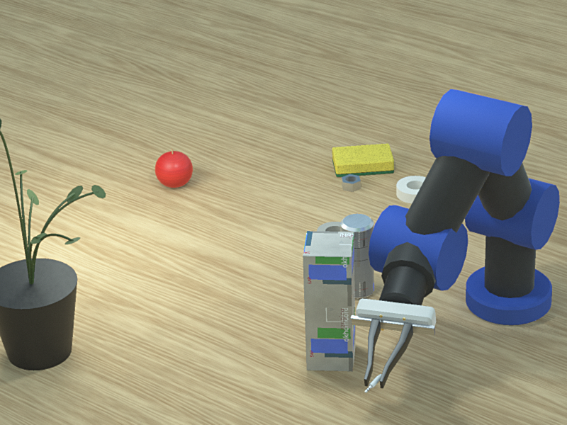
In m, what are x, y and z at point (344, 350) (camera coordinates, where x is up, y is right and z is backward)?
(-0.207, 0.091, -2.488)

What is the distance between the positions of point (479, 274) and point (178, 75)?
1000 mm

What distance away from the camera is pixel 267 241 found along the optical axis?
2.840 metres

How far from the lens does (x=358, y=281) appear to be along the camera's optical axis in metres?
2.656

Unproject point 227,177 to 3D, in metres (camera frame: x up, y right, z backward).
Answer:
(0.064, -0.102, -3.040)

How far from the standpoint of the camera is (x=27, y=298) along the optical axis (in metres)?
2.479

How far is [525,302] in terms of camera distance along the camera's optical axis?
259.1 cm

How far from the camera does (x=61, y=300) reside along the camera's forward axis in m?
2.475

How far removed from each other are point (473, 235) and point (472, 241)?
21 mm

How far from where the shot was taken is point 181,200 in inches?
117.00

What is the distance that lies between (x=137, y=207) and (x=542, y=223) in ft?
2.570

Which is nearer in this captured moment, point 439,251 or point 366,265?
point 439,251

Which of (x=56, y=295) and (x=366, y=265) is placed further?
(x=366, y=265)

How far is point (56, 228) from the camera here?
2.903m

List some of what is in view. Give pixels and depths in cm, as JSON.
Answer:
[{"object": "box", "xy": [329, 300], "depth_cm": 244.5}, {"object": "sponge", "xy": [363, 160], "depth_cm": 302.2}]

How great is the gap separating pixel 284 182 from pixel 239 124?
0.251 meters

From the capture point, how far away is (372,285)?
8.777ft

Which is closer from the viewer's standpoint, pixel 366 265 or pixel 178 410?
pixel 178 410
